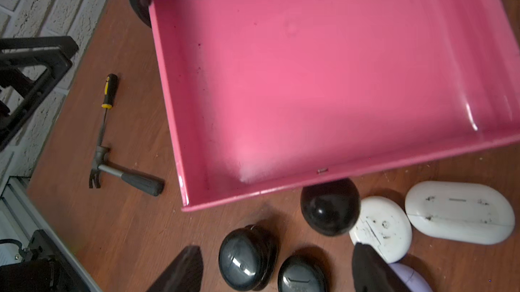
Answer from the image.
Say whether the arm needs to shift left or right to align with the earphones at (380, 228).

Right

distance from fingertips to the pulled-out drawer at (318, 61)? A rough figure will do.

Approximately 100 millimetres

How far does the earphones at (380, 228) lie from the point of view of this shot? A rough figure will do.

Approximately 198 millimetres

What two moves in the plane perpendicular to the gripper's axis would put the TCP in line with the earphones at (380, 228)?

Right 82 millimetres; down 72 millimetres

